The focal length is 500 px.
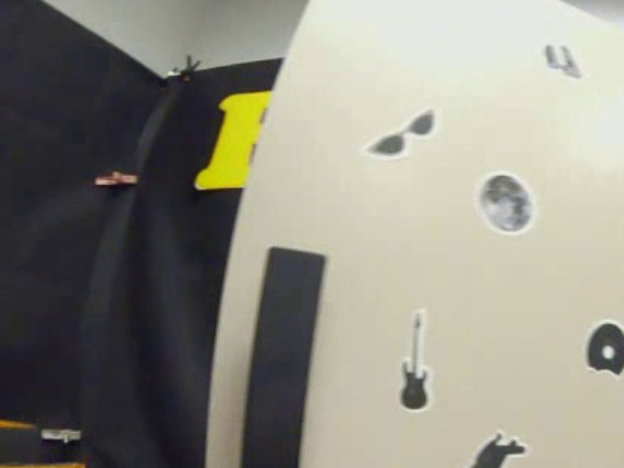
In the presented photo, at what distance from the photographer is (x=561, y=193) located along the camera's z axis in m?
0.33

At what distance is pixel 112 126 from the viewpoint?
119.3cm

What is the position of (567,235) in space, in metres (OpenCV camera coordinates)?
(0.183, -0.005, 0.319)

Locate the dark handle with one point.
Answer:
(280, 379)

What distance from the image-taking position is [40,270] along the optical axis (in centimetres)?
99.5

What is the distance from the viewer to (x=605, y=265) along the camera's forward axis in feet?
1.03

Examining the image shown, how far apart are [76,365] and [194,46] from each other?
3.718 ft

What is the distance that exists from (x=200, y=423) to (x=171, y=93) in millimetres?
978

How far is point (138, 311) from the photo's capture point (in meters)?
1.08

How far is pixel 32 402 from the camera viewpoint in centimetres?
90.4

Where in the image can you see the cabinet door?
(485, 356)

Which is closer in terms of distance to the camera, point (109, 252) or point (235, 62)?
point (109, 252)

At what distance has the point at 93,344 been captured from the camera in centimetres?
104.6

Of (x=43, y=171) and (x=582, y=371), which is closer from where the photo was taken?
(x=582, y=371)

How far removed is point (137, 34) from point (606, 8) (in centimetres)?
133.1

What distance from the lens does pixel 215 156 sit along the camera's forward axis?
115.0 cm

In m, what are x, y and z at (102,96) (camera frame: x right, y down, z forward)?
(-0.559, -0.428, 1.155)

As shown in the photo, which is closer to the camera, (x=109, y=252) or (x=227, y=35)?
(x=109, y=252)

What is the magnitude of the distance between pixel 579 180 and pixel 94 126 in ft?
3.74
